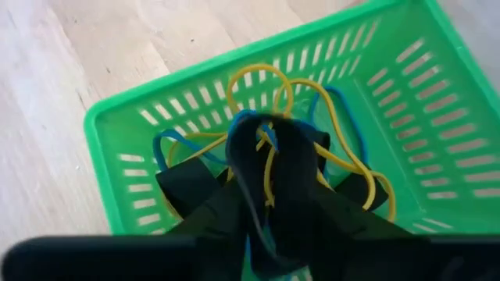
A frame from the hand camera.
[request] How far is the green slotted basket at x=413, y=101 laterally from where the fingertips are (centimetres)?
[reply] right: 7.2
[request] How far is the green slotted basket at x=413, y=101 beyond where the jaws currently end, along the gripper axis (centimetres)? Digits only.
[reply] 3.0
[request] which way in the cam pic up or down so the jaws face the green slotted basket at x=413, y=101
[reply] up
